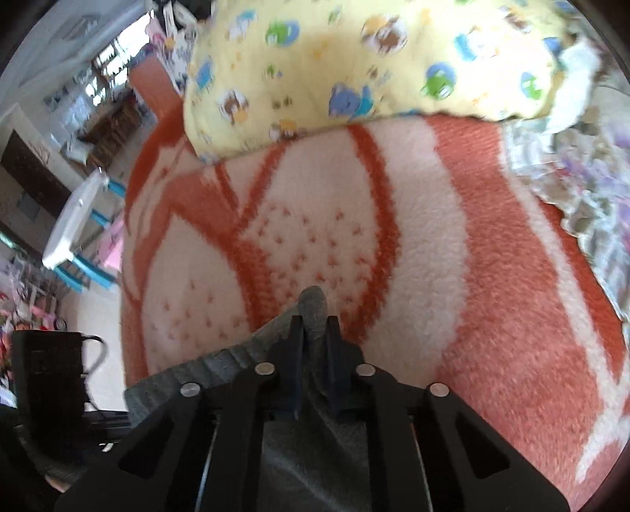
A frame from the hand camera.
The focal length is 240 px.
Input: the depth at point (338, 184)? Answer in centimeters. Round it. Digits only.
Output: 16
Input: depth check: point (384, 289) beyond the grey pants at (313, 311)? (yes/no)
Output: yes
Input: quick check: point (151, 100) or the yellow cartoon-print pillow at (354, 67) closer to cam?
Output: yellow cartoon-print pillow at (354, 67)
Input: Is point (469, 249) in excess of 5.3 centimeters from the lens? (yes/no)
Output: yes
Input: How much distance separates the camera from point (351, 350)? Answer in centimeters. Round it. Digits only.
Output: 9
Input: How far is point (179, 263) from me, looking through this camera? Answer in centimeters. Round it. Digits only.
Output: 20
